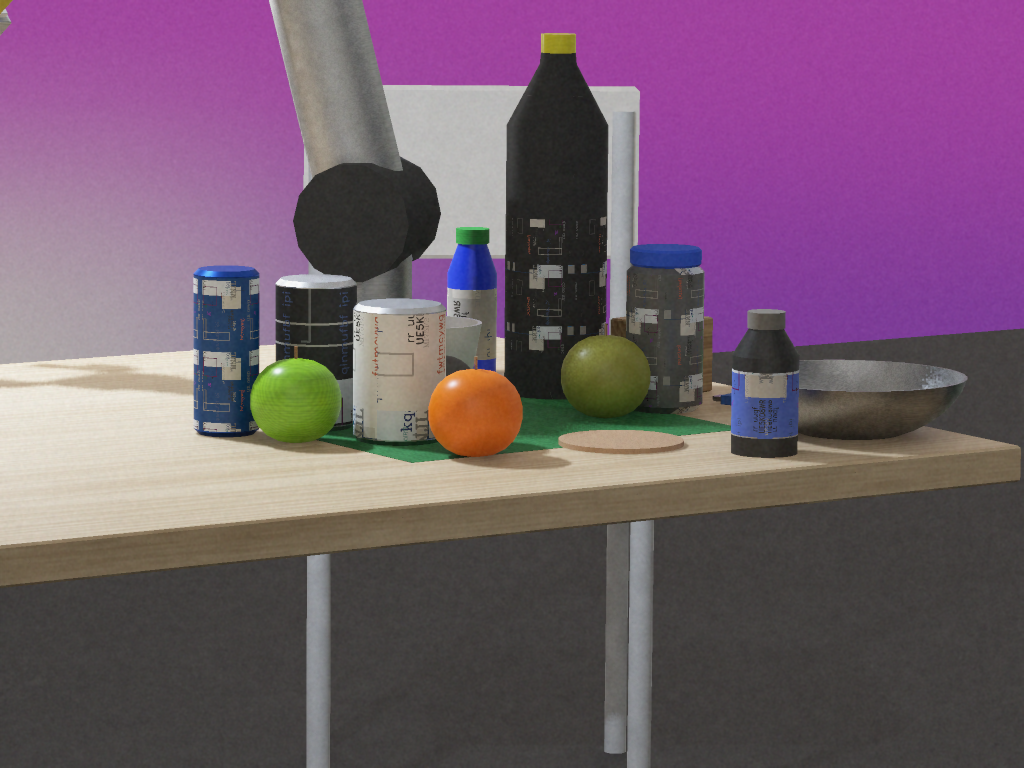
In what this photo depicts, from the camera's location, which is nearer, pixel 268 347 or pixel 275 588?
pixel 268 347

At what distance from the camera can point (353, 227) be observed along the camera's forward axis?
3484mm

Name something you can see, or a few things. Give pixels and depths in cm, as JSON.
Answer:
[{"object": "bowl", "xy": [872, 409], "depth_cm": 325.9}, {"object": "coaster", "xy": [621, 441], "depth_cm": 326.1}]

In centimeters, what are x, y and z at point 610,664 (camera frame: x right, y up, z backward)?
(12.5, -35.7, -521.6)

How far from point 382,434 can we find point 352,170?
31.9 cm

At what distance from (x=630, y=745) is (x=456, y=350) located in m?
1.523

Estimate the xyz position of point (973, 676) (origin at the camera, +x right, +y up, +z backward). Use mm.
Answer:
(645, -409, -5718)

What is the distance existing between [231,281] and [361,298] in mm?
257

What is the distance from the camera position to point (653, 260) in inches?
134.66

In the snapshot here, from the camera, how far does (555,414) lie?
11.254ft

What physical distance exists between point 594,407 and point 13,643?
263.6 cm

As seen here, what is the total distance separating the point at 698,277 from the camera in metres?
3.432

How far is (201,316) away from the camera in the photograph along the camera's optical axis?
328.0 centimetres

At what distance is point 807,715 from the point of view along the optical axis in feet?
17.917

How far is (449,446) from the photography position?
10.453 ft

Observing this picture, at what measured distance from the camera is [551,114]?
11.449 ft

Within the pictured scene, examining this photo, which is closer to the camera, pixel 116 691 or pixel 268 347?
pixel 268 347

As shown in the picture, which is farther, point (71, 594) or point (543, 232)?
point (71, 594)
